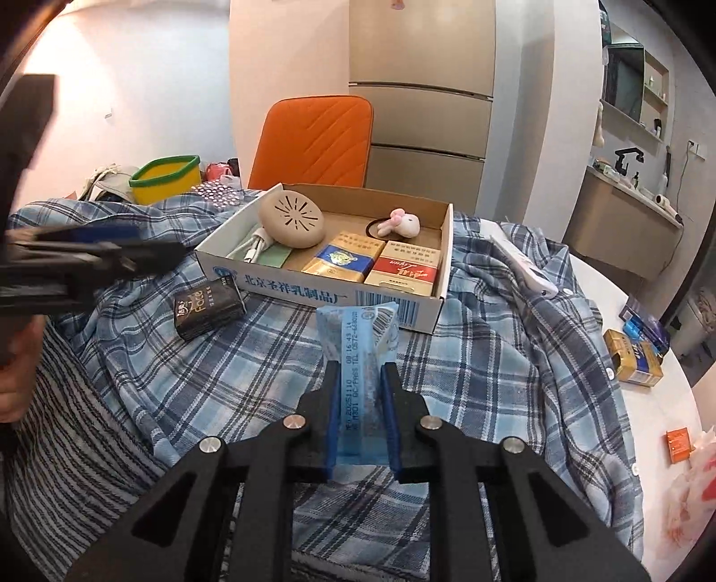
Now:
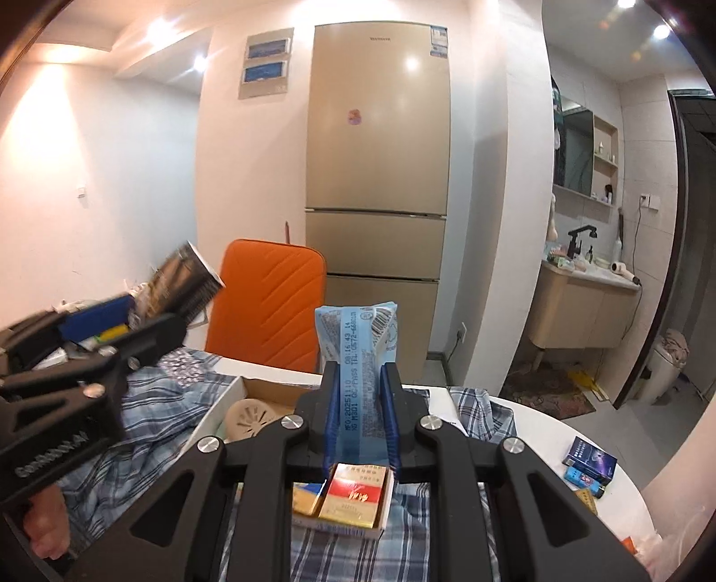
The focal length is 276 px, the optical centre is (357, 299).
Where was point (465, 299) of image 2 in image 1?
[509, 193]
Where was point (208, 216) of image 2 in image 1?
[245, 108]
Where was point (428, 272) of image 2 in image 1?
[473, 150]
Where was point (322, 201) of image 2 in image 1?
[366, 75]
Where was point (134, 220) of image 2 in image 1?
[166, 130]
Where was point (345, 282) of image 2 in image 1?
[389, 153]
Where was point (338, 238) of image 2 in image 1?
[382, 110]
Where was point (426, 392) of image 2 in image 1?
[477, 218]
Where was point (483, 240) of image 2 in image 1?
[530, 134]
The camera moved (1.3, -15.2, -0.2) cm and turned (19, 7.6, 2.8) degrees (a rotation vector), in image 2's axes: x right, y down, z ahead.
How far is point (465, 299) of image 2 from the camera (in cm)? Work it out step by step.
Same point in image 1: (509, 193)
Lens distortion: too large to triangulate
Estimated depth ≈ 141.6 cm
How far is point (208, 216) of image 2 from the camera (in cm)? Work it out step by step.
Same point in image 1: (245, 108)
Lens distortion: too large to triangulate
Estimated depth ≈ 154.0 cm
